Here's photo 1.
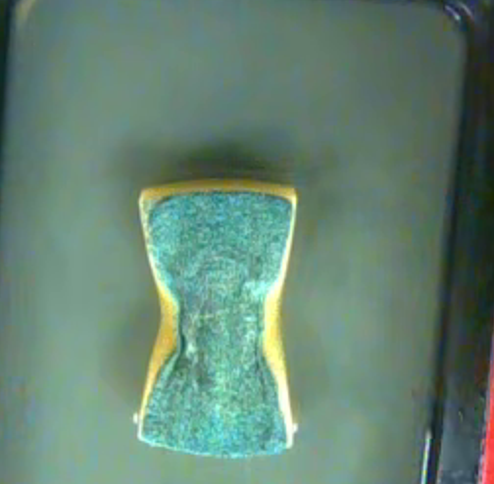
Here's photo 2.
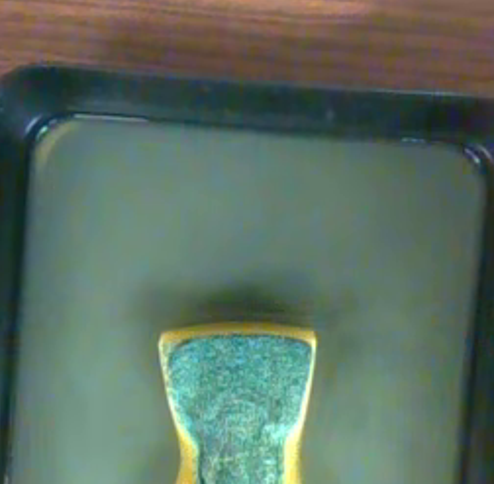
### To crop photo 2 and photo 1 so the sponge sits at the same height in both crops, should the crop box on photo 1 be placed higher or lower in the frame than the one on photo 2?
higher

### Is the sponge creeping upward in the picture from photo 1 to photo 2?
no

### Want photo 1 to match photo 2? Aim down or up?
up

